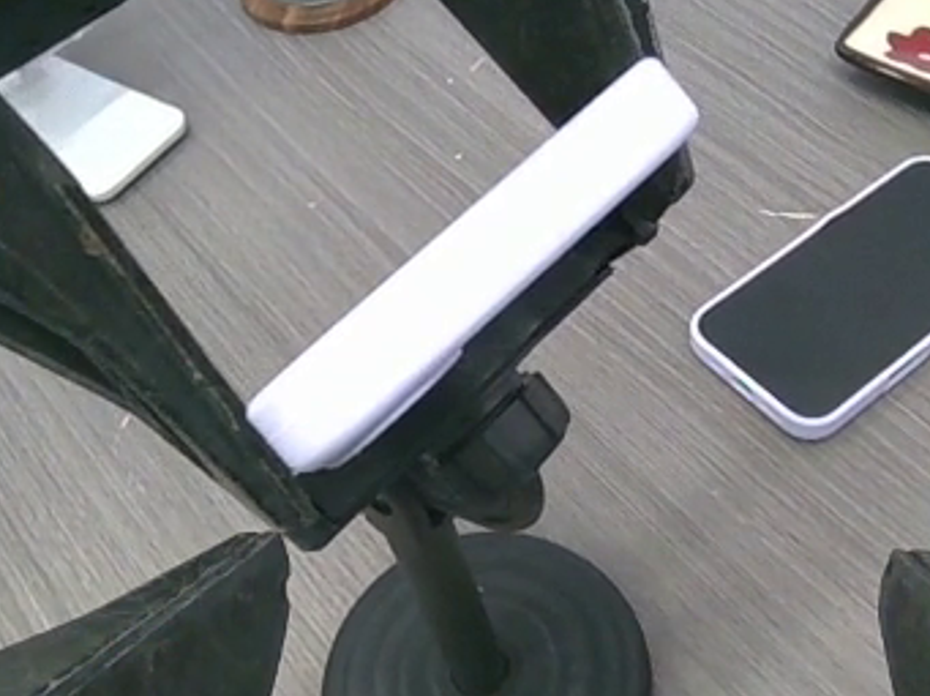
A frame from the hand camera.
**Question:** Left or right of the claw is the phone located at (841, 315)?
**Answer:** That's right.

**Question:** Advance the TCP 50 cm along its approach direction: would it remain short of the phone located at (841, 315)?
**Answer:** no

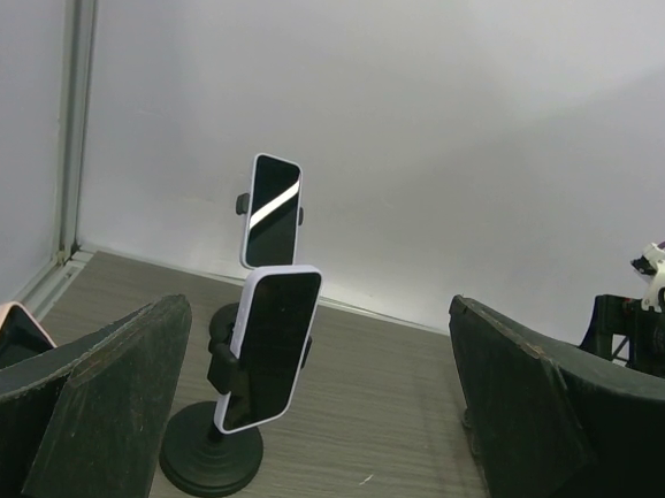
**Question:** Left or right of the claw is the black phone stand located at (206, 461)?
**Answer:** That's left.

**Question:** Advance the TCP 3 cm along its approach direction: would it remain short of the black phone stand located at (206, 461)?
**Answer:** yes

